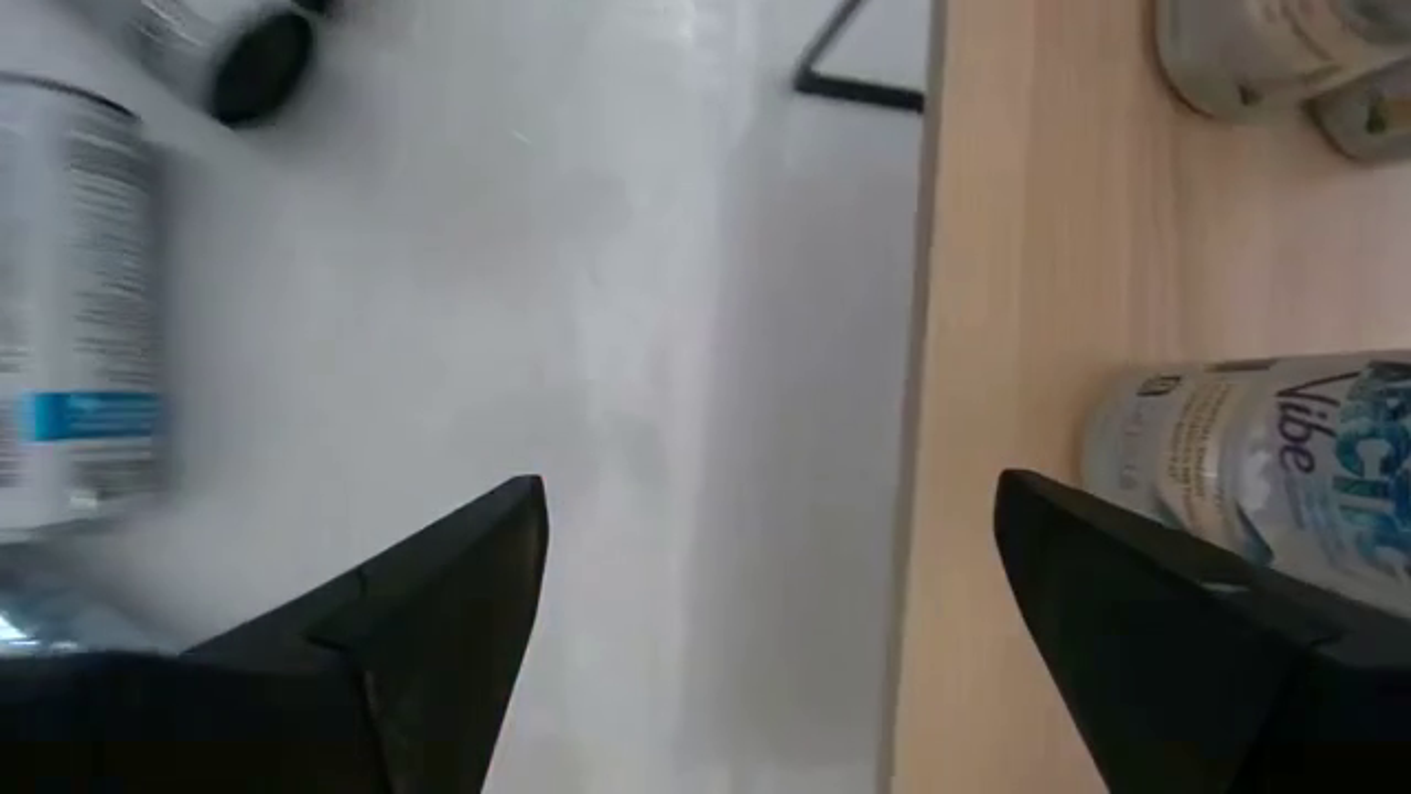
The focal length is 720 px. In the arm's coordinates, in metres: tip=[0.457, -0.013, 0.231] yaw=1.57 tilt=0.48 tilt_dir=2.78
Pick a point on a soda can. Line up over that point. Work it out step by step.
Soda can: pixel (80, 400)
Going straight down, the gripper lands at: (637, 476)
Error right in the image ≈ -0.197 m
Error up in the image ≈ 0.027 m
Image right, in the arm's axes = (cos(yaw), sin(yaw)) = (cos(1.57), sin(1.57)) = (0.001, 1.000)
Image up, in the arm's axes = (-sin(yaw), cos(yaw)) = (-1.000, 0.001)
Move = error right × image right + error up × image up = -0.197 × (0.001, 1.000) + 0.027 × (-1.000, 0.001) = (-0.027, -0.197) m
New position = tip + move = (0.457, -0.013) + (-0.027, -0.197) = (0.430, -0.210) m
Length of the move = √((-0.027)² + (-0.197)²) = 0.199 m
Already lined up (within 0.02 m)? 0.199 ≥ 0.02, so no
